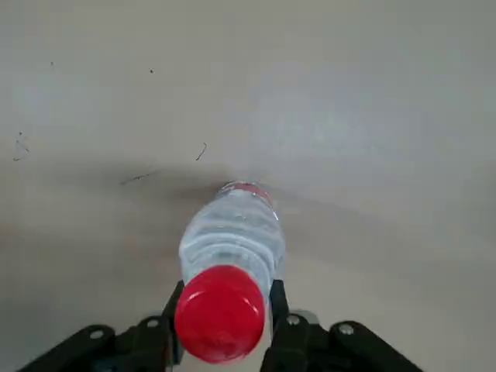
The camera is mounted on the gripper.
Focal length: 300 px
I need the width of the red cap at pixel [219, 319]. Give it in cm. No need to be exact. Number only.
4
Checking: how far is the red cap at pixel [219, 319] from my camera right now (cm)? No need to be exact. Number only.
11
